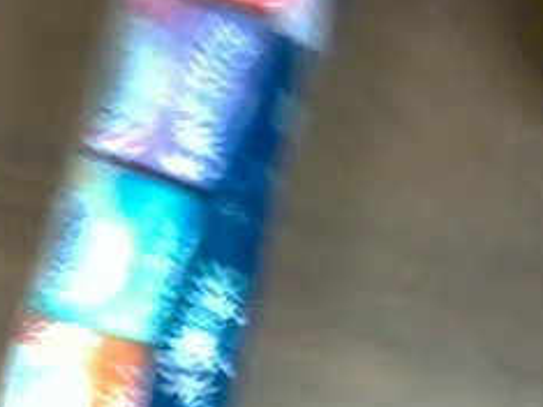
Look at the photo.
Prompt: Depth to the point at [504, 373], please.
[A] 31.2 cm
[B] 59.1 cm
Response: [A]

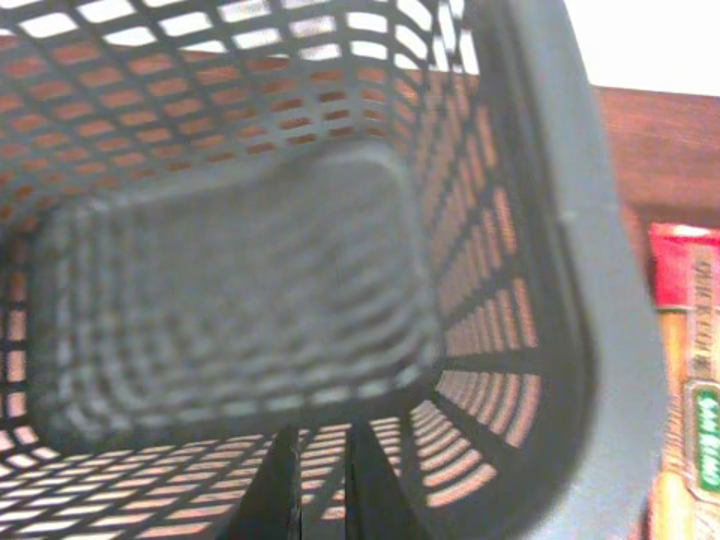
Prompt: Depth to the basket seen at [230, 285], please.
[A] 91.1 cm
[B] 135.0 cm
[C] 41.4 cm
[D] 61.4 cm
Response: [C]

